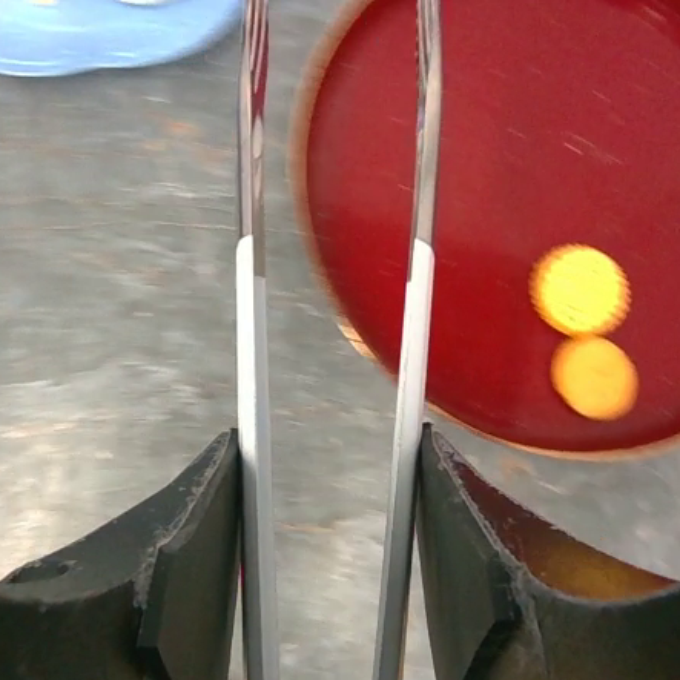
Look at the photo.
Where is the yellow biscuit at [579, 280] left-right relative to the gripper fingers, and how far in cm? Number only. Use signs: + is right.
+13.0

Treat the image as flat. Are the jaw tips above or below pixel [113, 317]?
below

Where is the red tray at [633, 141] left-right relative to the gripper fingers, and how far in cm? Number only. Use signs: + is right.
+17.2

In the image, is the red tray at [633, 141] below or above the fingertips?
above

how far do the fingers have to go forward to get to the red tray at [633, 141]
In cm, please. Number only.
26.3

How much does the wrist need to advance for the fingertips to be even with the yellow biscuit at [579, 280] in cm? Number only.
18.1

